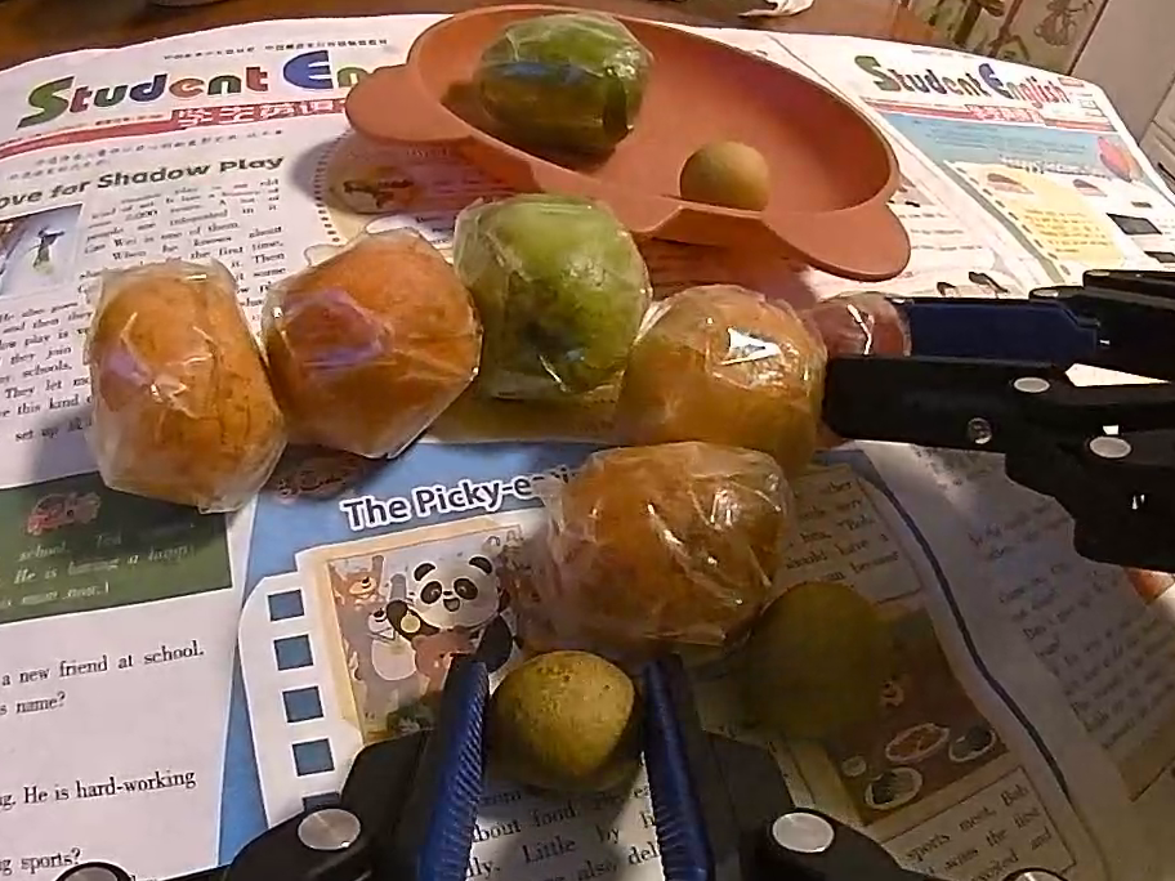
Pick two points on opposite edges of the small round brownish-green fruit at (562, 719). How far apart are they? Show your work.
Actual span ≈ 2.2 cm
Edges: (562, 651), (562, 794)
Span in the image = 794 − 651 = 143 px
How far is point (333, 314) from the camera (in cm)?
13.0
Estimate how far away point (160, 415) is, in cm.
11.6
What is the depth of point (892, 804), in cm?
12.8
